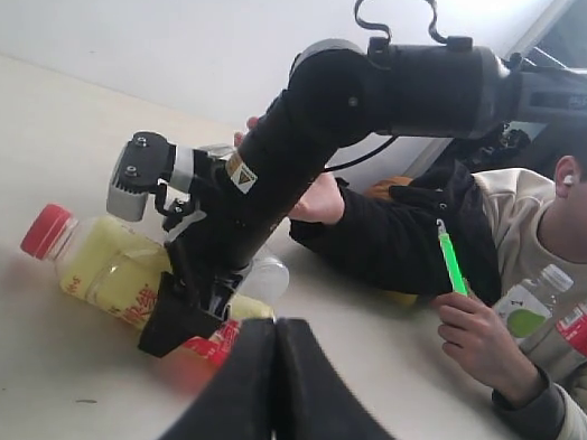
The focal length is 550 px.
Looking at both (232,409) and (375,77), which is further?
(375,77)

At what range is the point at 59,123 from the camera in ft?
2.037

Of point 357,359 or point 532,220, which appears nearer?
point 357,359

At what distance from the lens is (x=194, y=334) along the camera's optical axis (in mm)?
380

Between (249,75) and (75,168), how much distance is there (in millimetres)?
466

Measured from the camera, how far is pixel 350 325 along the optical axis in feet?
2.210

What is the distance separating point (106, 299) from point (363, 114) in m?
0.217

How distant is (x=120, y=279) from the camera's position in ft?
1.259

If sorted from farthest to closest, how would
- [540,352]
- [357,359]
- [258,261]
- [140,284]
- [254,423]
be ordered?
[540,352] → [357,359] → [258,261] → [140,284] → [254,423]

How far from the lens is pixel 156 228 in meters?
0.567

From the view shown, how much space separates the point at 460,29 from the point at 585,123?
1023mm

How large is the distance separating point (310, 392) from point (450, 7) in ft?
4.063

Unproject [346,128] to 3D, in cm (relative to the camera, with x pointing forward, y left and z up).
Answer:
(31.8, -3.1, 5.3)

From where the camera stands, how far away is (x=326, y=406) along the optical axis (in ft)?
0.268

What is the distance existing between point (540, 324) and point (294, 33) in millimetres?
602

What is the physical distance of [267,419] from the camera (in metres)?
0.088

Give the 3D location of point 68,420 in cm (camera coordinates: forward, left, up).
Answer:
(33.6, 13.7, -12.2)

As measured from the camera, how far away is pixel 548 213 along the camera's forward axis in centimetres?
84.3

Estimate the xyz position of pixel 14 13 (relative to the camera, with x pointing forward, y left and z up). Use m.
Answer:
(0.647, 0.332, 0.245)

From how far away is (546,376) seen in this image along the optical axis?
693 mm

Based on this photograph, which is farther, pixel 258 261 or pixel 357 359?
pixel 357 359

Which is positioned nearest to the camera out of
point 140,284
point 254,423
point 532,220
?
point 254,423

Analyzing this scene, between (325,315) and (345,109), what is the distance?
38.3 centimetres
